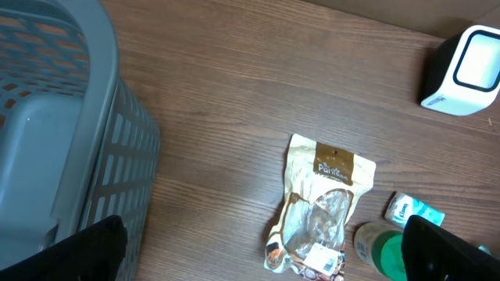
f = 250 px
Input: Give me the fingertip distance to the grey slatted basket seen at column 54, row 140. (Unit: meters)
Output: 0.440
